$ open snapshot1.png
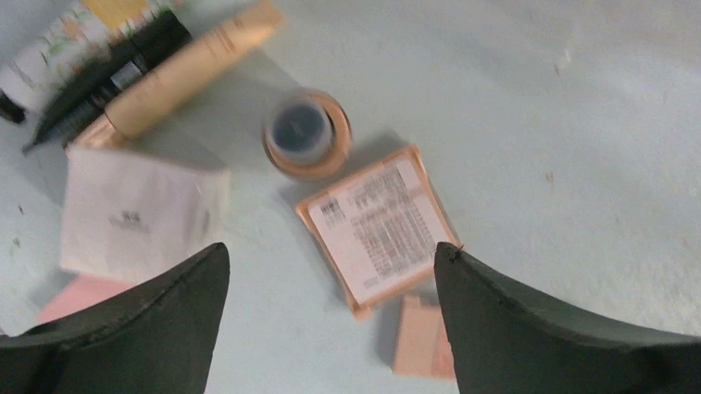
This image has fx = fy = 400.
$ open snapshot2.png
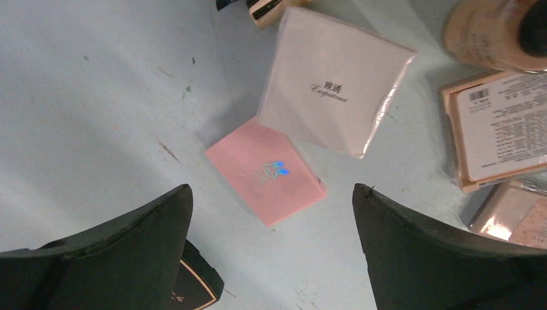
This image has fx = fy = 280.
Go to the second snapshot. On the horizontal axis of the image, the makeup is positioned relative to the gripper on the right.
